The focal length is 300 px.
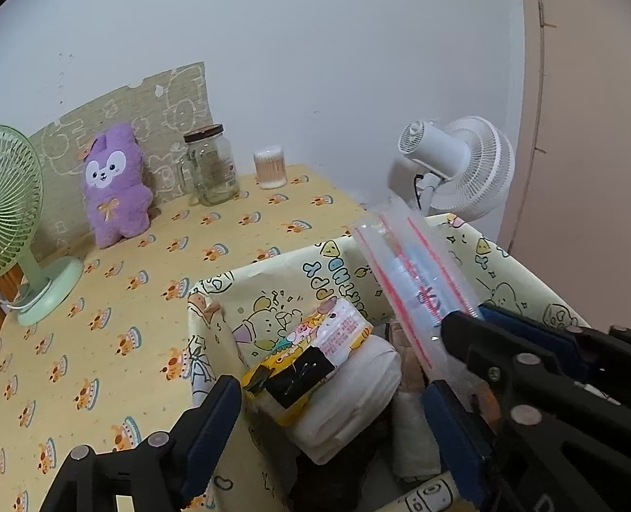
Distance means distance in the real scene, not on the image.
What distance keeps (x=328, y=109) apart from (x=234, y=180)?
295mm

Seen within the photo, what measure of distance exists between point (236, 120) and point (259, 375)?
0.57m

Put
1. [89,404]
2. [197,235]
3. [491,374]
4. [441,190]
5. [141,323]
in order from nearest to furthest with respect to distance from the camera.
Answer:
[491,374] → [89,404] → [141,323] → [197,235] → [441,190]

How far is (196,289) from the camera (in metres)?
0.16

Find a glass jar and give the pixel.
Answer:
[211, 167]

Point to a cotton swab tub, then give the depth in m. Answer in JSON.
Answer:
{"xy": [270, 167], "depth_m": 0.539}

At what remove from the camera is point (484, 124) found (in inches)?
23.29

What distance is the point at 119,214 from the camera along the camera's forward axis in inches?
17.61

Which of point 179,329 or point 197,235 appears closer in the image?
point 179,329

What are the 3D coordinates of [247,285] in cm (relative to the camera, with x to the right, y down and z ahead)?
(-4.0, 1.7, 17.4)

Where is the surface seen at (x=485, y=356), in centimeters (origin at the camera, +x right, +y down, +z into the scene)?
(5.6, 3.1, 8.2)

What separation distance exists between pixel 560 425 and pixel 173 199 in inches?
26.87

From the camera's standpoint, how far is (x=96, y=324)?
29.7 centimetres

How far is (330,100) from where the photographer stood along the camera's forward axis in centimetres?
63.6

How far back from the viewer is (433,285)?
0.424 feet

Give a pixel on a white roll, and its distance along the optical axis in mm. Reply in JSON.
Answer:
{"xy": [352, 399], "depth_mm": 135}

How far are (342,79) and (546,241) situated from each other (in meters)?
0.95

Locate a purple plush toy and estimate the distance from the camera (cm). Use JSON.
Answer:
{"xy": [117, 186], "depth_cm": 43.6}

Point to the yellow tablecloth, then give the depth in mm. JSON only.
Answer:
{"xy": [109, 302], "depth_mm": 331}

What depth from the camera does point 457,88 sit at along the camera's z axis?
2.428ft

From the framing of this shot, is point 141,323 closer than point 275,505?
No

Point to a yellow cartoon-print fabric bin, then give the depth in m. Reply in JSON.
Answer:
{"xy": [278, 273], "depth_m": 0.178}

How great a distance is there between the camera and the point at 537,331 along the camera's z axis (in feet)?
0.28
